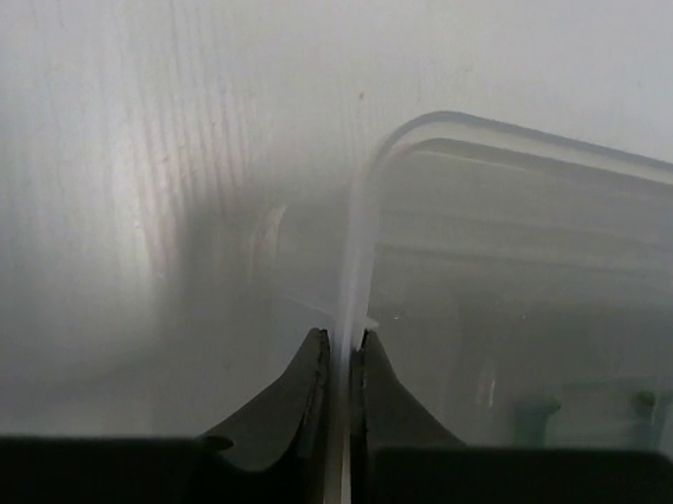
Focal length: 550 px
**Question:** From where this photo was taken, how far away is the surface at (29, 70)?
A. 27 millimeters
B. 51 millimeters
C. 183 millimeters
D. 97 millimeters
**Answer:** C. 183 millimeters

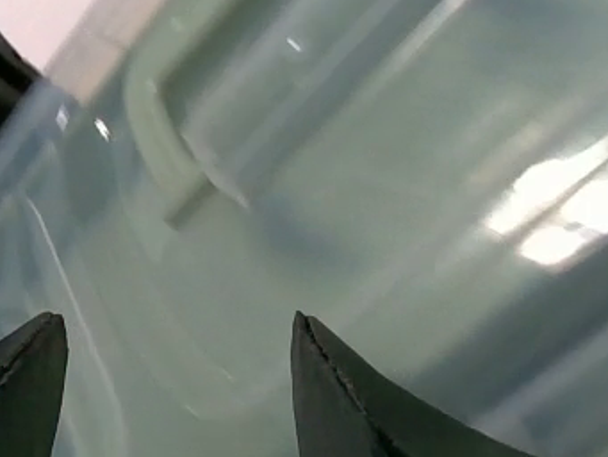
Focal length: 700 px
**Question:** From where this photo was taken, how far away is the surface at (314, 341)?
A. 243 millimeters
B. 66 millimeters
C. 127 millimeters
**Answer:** C. 127 millimeters

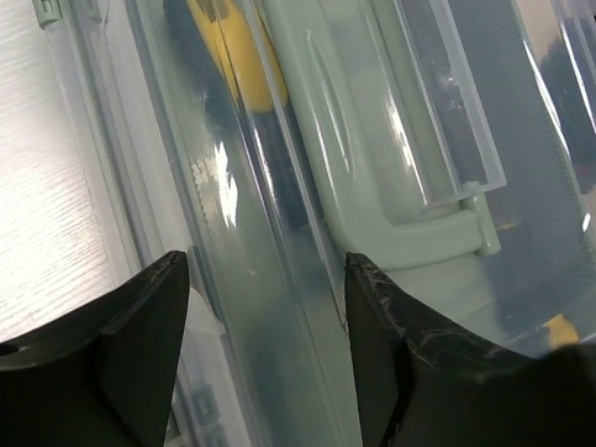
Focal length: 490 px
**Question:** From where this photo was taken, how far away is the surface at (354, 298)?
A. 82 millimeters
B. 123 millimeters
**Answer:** B. 123 millimeters

